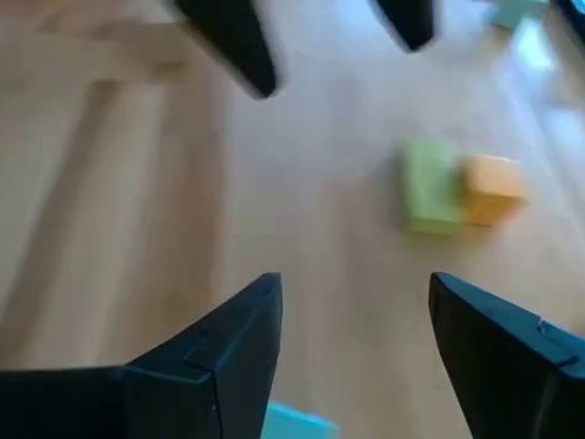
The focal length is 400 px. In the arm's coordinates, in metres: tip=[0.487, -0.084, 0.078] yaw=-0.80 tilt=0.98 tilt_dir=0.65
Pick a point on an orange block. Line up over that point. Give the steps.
Orange block: pixel (490, 189)
Spot straight below the gripper: (317, 364)
Offset right in the picture ≈ 0.086 m
Offset up in the picture ≈ 0.085 m
Picture right, in the arm's axes = (cos(yaw), sin(yaw)) = (cos(-0.80), sin(-0.80)) = (0.697, -0.717)
Picture up, in the arm's axes = (-sin(yaw), cos(yaw)) = (0.717, 0.697)
Move = offset right * picture right + offset up * picture up = 0.086 * (0.697, -0.717) + 0.085 * (0.717, 0.697) = (0.121, -0.002) m
New position = tip + move = (0.487, -0.084) + (0.121, -0.002) = (0.608, -0.086) m
Distance to move = sqrt(0.121^2 + (-0.002)^2) = 0.121 m
Lined up before moving (within 0.02 m)? 0.121 >= 0.02, so no
